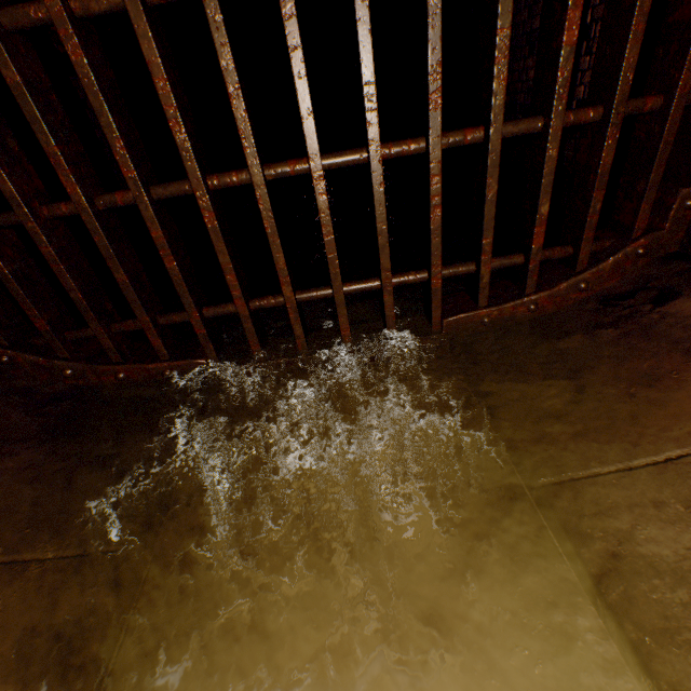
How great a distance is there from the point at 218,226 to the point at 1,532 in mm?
1699

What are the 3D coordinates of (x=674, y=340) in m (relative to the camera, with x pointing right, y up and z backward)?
(1.63, 0.02, -1.71)

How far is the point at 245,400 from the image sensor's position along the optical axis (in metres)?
2.28

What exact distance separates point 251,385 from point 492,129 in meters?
2.05

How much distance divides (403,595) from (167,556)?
101cm

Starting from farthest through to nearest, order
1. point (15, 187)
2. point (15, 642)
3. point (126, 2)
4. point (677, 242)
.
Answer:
point (677, 242)
point (15, 187)
point (126, 2)
point (15, 642)

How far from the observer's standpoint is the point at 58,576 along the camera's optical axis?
1.35 meters

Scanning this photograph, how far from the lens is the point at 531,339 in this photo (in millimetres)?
2104

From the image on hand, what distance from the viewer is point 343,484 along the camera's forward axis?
165 cm

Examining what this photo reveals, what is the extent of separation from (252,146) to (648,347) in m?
2.21

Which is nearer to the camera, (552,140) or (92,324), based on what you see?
(552,140)

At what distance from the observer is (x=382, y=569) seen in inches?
52.2

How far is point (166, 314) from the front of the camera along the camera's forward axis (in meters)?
2.21

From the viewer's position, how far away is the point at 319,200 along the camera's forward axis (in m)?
1.81

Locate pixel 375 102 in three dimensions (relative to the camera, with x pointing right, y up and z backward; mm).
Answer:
(137, 1127, -1599)

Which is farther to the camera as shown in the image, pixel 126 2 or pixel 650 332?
pixel 650 332

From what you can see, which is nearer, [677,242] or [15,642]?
[15,642]

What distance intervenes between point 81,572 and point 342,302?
173cm

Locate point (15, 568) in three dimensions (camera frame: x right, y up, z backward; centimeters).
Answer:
(-132, -89, -138)

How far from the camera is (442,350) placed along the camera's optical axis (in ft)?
7.71

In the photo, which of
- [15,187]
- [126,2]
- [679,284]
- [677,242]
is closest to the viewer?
[126,2]

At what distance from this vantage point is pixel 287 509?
62.7 inches

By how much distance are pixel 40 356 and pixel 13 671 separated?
1.66 m
